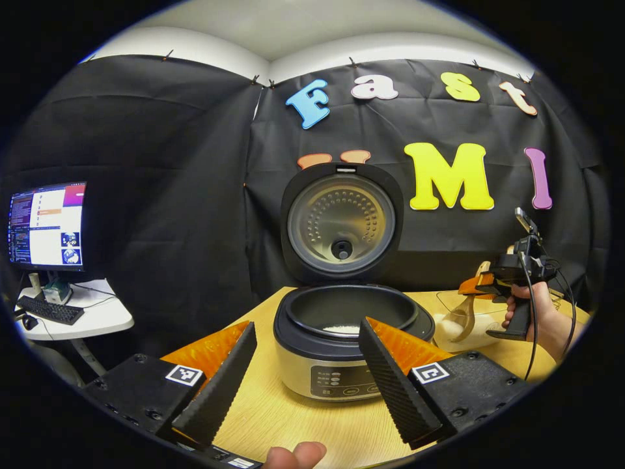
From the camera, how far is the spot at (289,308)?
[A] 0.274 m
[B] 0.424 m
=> [A] 0.274 m
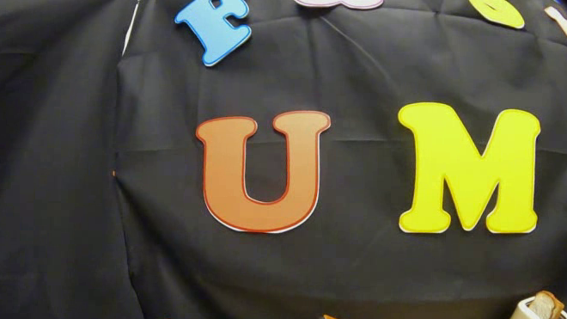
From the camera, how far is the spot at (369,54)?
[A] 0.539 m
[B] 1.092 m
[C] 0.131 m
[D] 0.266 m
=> [A] 0.539 m
